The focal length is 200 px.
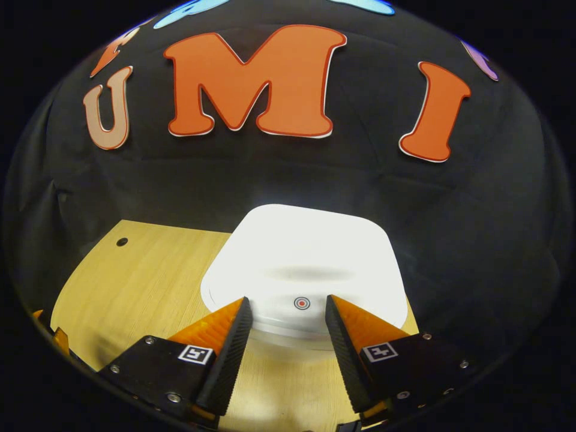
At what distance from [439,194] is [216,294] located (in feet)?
1.799

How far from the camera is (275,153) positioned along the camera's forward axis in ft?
1.216

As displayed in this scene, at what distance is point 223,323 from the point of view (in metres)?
0.100

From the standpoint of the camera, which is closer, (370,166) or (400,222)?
(370,166)

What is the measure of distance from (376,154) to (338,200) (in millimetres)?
154

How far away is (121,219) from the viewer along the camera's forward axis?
0.568 m

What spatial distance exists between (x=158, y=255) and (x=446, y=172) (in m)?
0.814

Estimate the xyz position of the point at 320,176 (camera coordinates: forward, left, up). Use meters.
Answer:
(0.407, -0.069, 0.096)

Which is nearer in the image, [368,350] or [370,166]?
[368,350]

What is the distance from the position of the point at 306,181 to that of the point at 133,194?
1.759 feet

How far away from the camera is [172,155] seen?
374mm

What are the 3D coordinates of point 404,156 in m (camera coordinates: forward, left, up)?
(0.346, -0.251, 0.148)

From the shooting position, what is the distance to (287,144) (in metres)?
0.356

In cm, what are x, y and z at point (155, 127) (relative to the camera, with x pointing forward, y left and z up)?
(31.6, 29.4, 22.9)

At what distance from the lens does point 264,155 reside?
1.231ft

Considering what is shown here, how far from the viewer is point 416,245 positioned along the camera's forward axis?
1.761 feet

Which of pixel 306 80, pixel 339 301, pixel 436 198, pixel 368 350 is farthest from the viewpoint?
pixel 436 198

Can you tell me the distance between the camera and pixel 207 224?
549 millimetres

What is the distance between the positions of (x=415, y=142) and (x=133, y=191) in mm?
771

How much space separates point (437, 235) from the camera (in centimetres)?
47.1

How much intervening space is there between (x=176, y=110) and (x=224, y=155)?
16.1 centimetres

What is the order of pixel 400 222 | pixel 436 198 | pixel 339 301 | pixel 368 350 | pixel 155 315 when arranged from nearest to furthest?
pixel 368 350 → pixel 339 301 → pixel 155 315 → pixel 436 198 → pixel 400 222
